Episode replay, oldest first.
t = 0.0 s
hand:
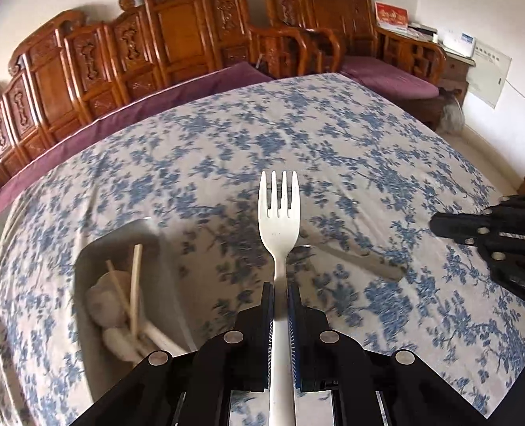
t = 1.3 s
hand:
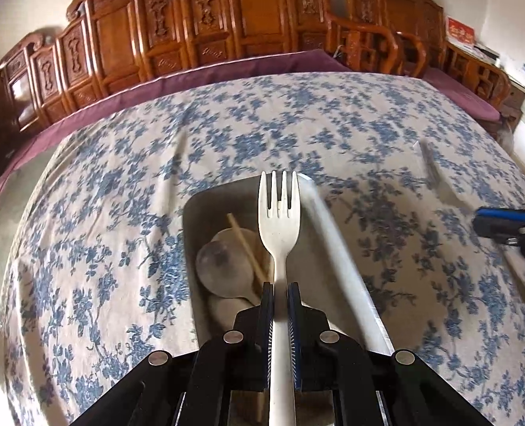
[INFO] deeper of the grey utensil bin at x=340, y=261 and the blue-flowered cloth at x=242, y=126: blue-flowered cloth
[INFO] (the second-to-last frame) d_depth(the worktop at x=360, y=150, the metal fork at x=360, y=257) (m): 0.122
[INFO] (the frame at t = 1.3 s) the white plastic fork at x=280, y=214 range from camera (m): 0.151
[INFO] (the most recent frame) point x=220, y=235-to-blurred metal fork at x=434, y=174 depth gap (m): 0.080
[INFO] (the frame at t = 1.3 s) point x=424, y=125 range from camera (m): 0.377
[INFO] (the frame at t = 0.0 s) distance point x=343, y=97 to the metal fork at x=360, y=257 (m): 0.425
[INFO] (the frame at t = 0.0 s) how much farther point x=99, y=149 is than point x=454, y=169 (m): 0.143
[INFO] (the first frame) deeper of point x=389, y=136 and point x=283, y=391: point x=389, y=136
